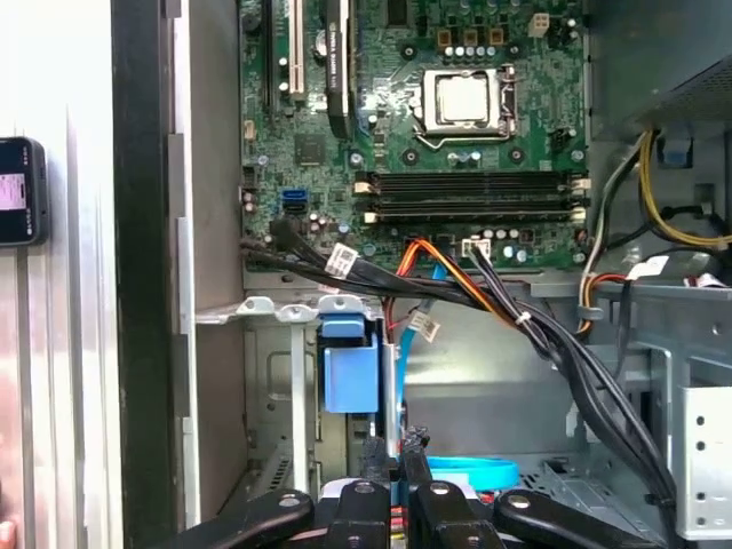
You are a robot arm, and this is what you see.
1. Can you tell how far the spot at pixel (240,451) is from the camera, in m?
About 0.304 m.
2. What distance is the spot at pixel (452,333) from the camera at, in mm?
About 340 mm.
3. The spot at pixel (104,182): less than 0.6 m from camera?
Yes.
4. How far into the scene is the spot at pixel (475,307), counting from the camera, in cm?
About 27.0 cm.
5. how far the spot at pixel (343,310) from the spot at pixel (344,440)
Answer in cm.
About 5.5 cm.
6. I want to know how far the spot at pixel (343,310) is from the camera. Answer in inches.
About 7.1 in.
